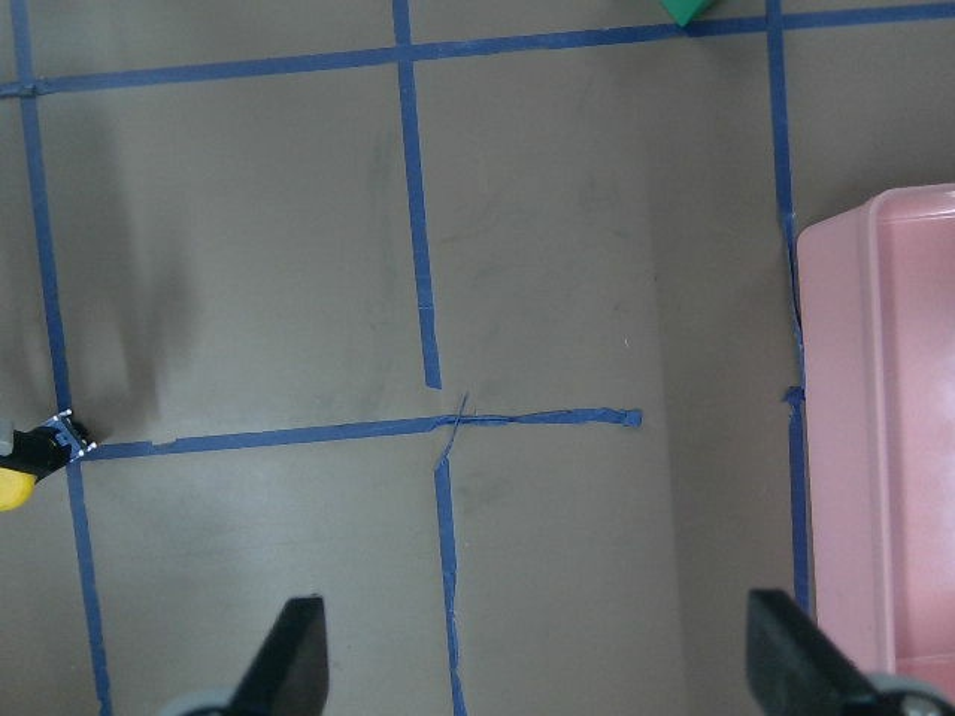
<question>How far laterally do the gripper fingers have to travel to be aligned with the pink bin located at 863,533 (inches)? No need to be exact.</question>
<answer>Close to 8 in to the right.</answer>
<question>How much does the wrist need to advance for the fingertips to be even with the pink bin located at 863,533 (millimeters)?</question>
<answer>About 223 mm, forward only.</answer>
